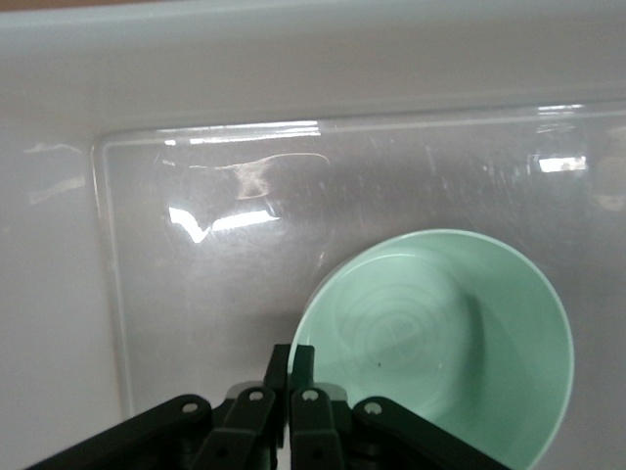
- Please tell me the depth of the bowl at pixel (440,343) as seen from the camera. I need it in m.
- 0.200 m.
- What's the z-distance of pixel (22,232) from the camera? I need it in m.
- 0.159 m.
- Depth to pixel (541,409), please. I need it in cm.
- 16.4 cm.
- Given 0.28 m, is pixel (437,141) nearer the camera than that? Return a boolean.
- True
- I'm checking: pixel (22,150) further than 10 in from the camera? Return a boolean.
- False
